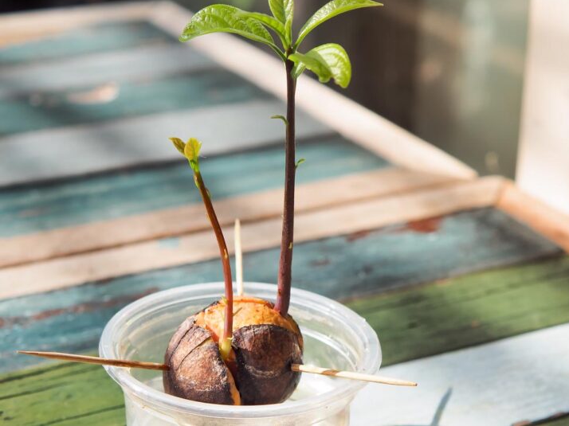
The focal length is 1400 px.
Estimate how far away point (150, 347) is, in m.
0.501
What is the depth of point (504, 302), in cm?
62.9
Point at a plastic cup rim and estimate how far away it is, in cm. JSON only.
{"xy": [242, 409], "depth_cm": 43.8}
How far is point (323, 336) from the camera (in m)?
0.513
